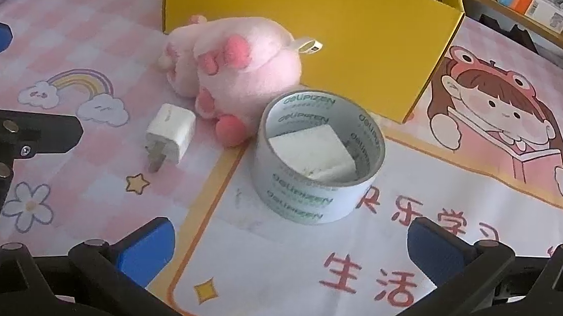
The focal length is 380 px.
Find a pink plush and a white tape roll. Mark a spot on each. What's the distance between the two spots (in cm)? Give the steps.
Pink plush: at (243, 62), depth ≈ 22.9 cm
White tape roll: at (302, 199), depth ≈ 22.1 cm
Difference in the image plane ≈ 9.0 cm
Depth difference = 22.9 − 22.1 = 0.8 cm
Total distance = √(difference in the image plane² + depth difference²) = √(9.0² + 0.8²) = 9.0 cm
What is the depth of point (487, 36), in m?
0.51
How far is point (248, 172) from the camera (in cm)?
25.9
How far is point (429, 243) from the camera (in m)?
0.11
